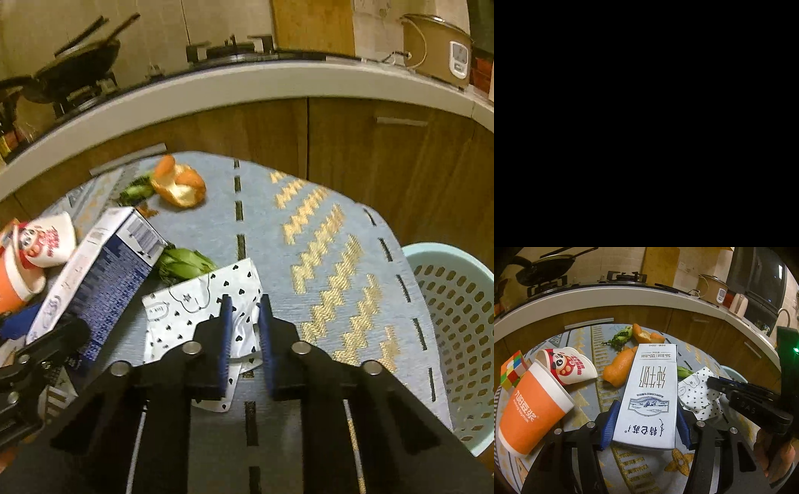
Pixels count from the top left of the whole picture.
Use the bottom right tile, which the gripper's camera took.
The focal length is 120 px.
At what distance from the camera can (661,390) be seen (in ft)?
0.38

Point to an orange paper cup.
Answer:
(532, 414)

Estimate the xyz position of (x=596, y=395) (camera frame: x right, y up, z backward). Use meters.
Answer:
(-0.069, -0.032, -0.150)

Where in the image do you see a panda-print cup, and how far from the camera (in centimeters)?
(570, 364), 12.5 centimeters

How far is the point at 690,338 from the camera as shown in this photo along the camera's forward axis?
57.6cm

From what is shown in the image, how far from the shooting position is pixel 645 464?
10.1 cm

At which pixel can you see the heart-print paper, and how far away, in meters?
(698, 393), 0.165 meters

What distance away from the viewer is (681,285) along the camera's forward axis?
0.86 metres

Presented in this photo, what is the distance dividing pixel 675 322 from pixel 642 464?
1.562 ft

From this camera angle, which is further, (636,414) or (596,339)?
(596,339)

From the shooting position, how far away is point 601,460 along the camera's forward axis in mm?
95

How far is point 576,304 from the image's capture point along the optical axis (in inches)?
8.39

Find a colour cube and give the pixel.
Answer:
(512, 370)

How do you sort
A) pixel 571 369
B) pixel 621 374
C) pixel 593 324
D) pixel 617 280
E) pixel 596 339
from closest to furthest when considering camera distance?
pixel 571 369, pixel 621 374, pixel 596 339, pixel 593 324, pixel 617 280

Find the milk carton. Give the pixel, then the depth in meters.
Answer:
(649,393), 0.114 meters

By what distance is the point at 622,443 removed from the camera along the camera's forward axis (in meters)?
0.09

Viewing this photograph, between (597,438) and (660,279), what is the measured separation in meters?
1.05

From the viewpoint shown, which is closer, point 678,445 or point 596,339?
point 678,445

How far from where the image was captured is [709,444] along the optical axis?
0.05 metres

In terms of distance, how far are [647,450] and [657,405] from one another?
61 millimetres

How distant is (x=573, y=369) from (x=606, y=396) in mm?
58

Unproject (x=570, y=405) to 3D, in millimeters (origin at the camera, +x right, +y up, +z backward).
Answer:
(-81, -35, -103)
